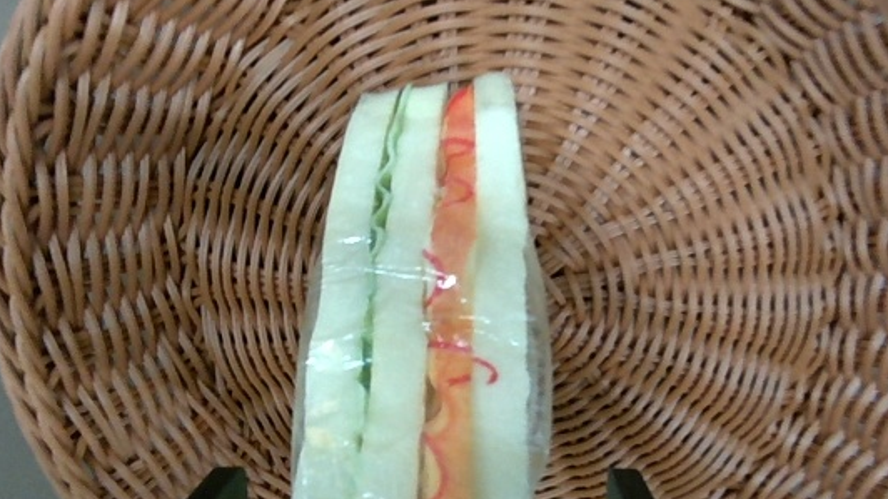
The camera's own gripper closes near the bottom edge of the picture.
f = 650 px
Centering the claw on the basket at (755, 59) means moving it 3.7 inches to the right and 4.4 inches up.
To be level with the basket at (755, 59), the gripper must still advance 1.9 inches.
